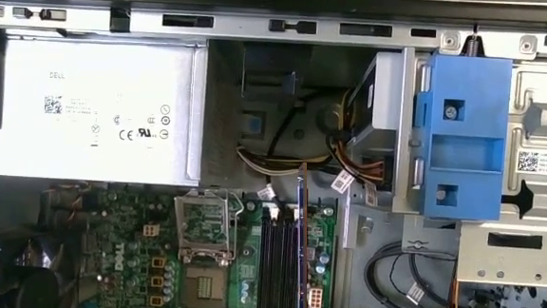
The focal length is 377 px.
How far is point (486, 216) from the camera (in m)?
0.19
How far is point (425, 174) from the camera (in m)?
0.19
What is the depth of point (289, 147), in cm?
35.2
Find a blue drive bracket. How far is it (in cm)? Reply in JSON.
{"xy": [466, 134], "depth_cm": 18.8}
